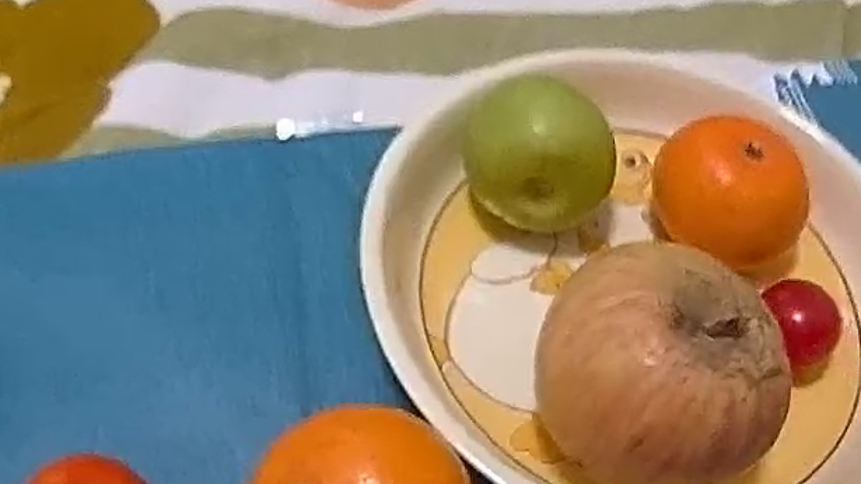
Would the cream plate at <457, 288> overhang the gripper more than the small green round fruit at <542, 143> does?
Yes
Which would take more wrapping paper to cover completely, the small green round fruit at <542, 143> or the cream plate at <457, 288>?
The cream plate
